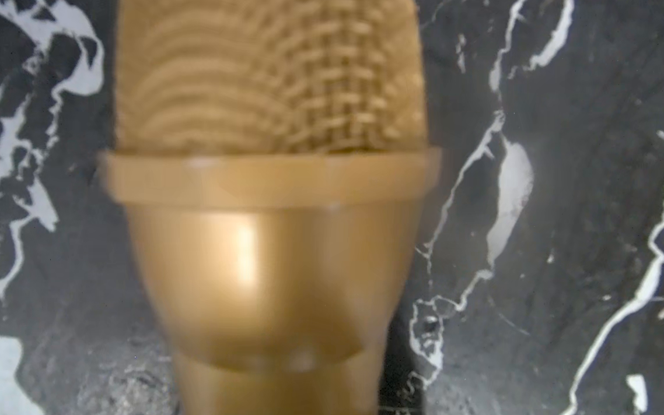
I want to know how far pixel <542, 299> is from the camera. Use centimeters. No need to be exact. Roughly 10 centimeters.
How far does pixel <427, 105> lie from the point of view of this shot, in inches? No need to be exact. Roughly 3 inches.
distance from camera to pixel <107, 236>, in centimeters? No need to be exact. Roughly 8 centimeters.
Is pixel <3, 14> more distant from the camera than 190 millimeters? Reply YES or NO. NO.
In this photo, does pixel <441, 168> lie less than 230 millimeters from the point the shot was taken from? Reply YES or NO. YES.
